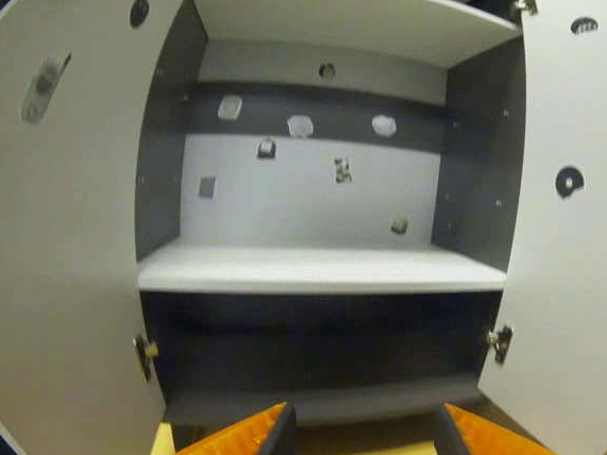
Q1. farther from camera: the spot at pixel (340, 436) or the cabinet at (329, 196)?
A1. The cabinet at (329, 196), by depth.

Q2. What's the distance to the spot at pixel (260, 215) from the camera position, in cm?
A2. About 61.9 centimetres.

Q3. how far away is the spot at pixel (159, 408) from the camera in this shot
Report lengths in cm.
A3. Estimated at 32.2 centimetres.

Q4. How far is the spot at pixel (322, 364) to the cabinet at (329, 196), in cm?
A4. They're about 33.2 centimetres apart.

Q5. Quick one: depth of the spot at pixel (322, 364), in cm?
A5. The camera is 46.2 centimetres from the spot at pixel (322, 364).

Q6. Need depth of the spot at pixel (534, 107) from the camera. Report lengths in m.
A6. 0.342 metres from the camera.

